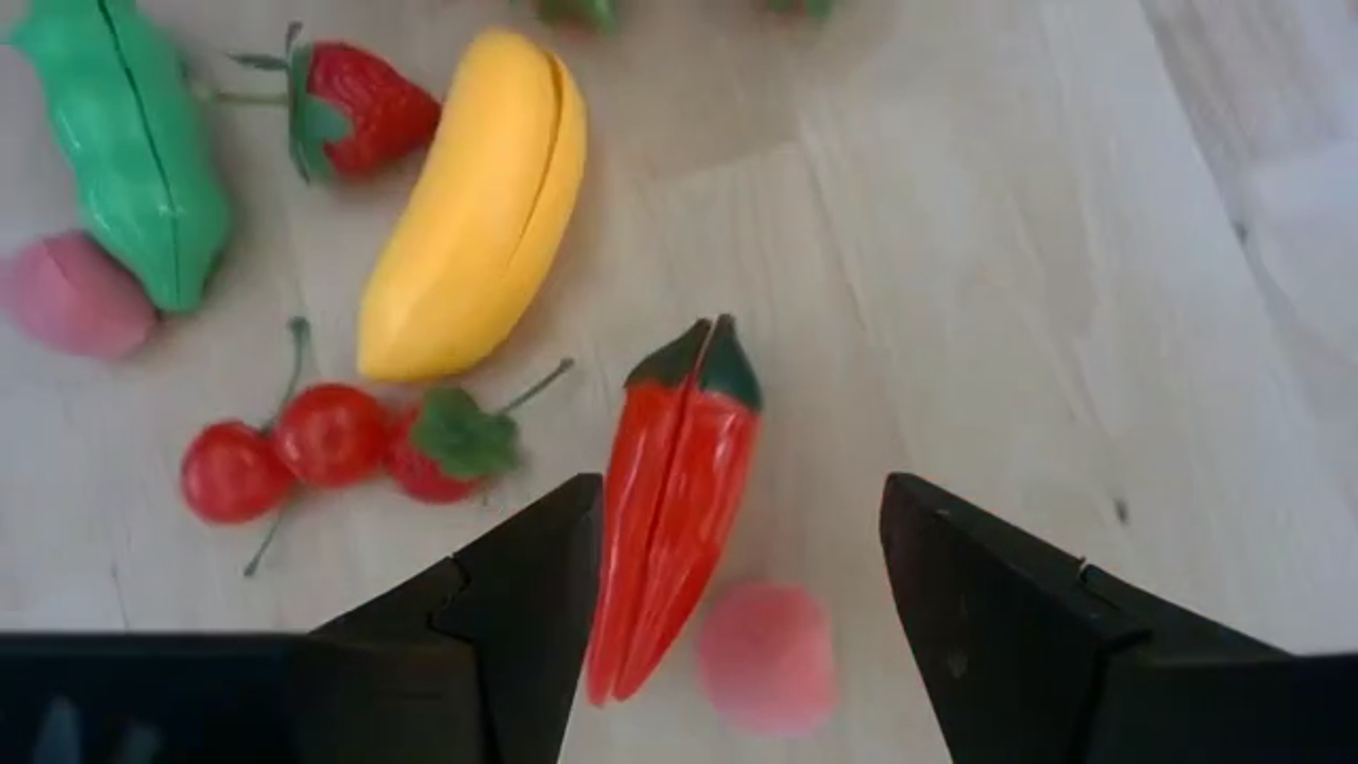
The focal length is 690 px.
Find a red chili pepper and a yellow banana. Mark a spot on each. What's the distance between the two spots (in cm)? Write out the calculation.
Red chili pepper: at (677, 499), depth: about 14.1 cm
Yellow banana: at (478, 202), depth: about 15.1 cm
Gap in the image plane: about 7.8 cm
Depth gap = 15.1 - 14.1 = 1.0 cm
Total distance = sqrt(gap in the image plane^2 + depth gap^2) = sqrt(7.8^2 + 1.0^2) = 7.9 cm
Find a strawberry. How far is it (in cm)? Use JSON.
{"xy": [363, 111], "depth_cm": 16.4}
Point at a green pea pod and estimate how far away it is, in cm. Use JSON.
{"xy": [130, 139], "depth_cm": 16.7}
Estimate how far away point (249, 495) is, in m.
0.163
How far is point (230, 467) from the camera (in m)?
0.161
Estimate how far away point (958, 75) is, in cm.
17.8
